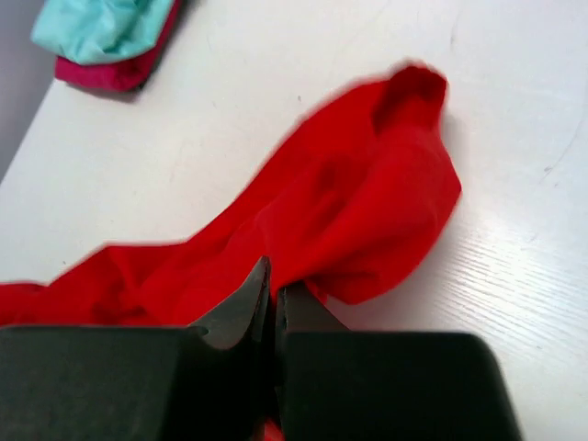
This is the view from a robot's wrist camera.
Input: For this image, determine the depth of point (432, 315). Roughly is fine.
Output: ~315 mm
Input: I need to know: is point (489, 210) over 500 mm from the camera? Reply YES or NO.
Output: NO
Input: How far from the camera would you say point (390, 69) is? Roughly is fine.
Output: ~386 mm
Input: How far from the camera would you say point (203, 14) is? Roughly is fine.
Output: ~526 mm
